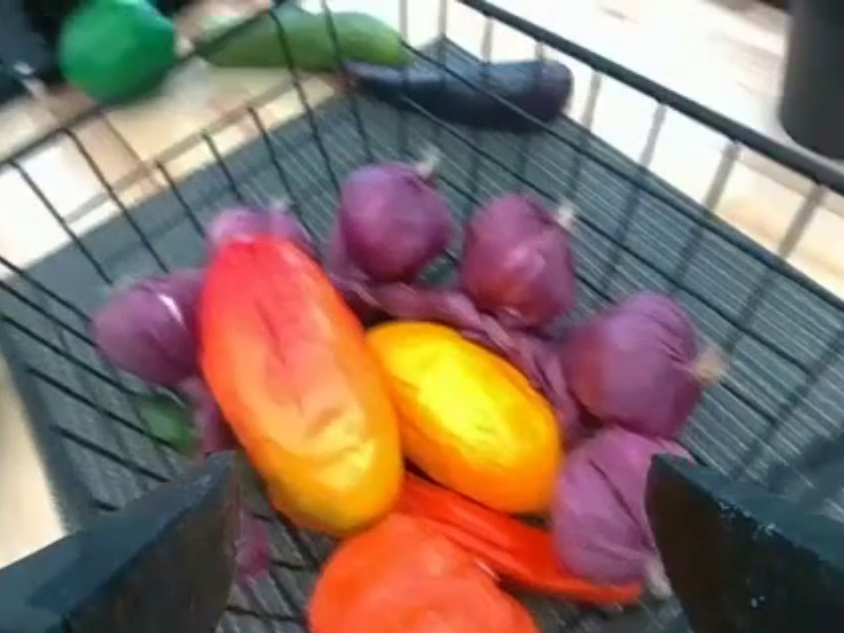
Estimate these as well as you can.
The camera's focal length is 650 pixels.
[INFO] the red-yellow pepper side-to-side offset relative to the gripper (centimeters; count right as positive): -4.5
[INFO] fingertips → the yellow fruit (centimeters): 12.8
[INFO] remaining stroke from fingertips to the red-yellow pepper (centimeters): 10.3
